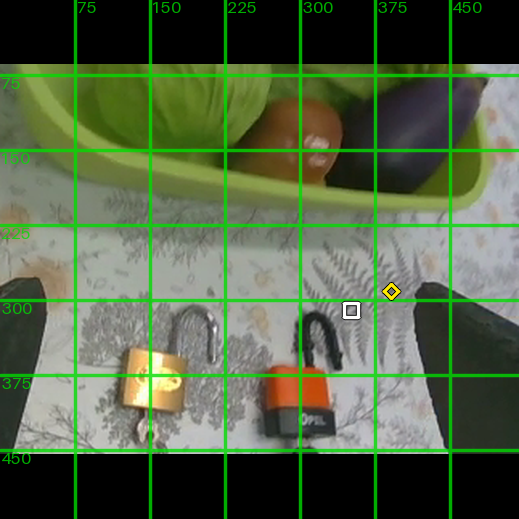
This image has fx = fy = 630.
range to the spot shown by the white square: 18.3 inches
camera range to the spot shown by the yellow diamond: 19.4 inches
